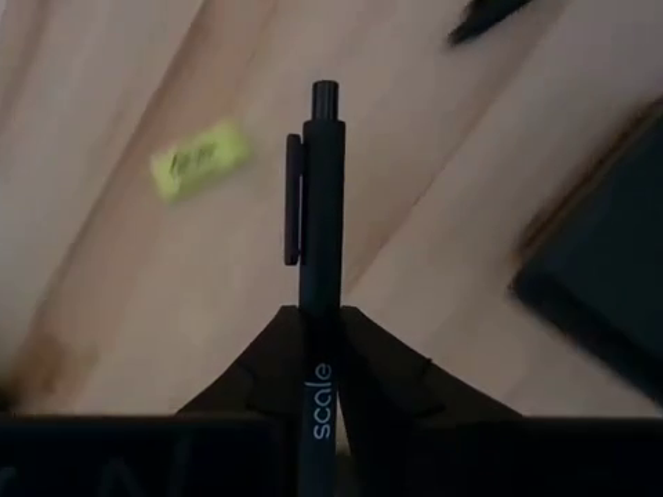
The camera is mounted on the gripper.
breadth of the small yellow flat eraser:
2.3 cm
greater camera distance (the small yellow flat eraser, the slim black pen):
The small yellow flat eraser
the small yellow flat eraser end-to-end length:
5.4 cm
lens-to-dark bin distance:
20.4 cm
